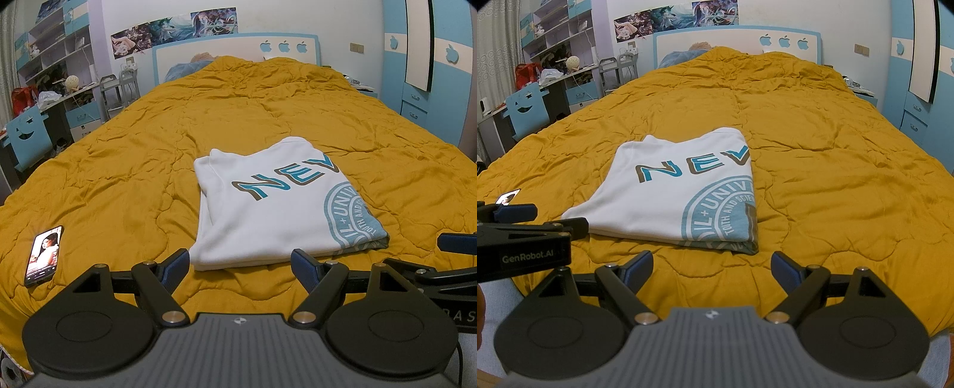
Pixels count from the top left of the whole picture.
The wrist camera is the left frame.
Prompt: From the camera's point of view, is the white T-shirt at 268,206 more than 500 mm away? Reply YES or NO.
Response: NO

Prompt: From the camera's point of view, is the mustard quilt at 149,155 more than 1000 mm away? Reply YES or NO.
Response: NO

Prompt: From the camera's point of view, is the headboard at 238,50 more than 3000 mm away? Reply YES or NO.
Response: NO

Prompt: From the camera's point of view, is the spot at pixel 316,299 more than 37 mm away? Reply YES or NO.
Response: YES

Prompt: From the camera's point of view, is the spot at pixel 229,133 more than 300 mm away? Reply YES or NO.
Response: YES

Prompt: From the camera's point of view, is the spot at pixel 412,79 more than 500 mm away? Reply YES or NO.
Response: YES

